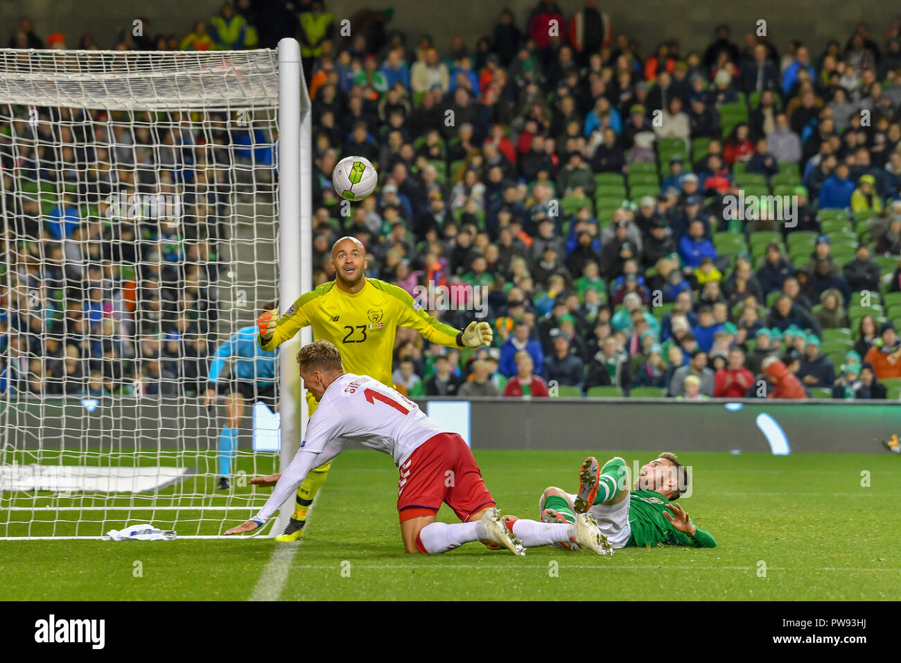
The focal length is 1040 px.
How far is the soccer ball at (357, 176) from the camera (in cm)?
680.9
